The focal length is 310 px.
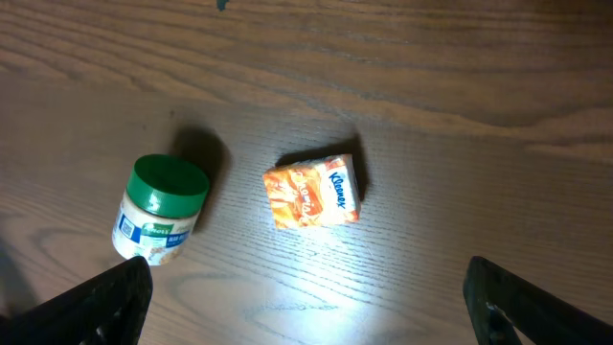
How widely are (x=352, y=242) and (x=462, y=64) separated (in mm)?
169

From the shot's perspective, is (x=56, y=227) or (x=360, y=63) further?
(x=56, y=227)

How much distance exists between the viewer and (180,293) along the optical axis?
1.178 feet

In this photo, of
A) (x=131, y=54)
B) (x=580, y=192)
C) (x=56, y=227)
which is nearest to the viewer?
(x=580, y=192)

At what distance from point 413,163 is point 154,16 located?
0.261 metres

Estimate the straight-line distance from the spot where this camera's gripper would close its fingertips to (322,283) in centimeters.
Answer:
22.1

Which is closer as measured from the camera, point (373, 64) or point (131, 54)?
point (373, 64)

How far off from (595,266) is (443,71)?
0.612 feet

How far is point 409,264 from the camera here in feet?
0.893

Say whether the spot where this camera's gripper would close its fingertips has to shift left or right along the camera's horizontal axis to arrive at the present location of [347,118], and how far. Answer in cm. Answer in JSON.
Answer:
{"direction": "right", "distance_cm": 3.6}

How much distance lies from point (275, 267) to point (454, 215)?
174mm

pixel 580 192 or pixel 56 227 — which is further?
pixel 56 227

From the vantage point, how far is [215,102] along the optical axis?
28.3 cm

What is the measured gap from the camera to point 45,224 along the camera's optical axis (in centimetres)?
39.2

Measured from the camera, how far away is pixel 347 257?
0.287 metres

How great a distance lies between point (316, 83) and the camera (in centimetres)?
25.4

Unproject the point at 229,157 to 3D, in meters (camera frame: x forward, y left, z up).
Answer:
(0.294, 0.070, 0.013)

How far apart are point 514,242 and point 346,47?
0.667 feet

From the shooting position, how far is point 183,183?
10.65 inches

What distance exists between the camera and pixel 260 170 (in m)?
0.289

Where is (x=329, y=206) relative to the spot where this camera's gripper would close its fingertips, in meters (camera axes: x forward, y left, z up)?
(0.149, -0.021, 0.007)

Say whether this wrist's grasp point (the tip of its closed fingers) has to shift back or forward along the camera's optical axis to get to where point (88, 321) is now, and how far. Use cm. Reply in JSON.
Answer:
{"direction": "back", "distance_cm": 2.3}

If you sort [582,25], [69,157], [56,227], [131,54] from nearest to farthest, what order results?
[582,25], [131,54], [69,157], [56,227]

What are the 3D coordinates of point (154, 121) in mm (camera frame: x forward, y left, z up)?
(307, 147, 49)

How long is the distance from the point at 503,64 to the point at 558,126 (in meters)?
0.059

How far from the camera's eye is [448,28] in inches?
8.62

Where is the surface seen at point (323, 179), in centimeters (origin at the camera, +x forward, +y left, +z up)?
(24.1, -1.5, -0.7)
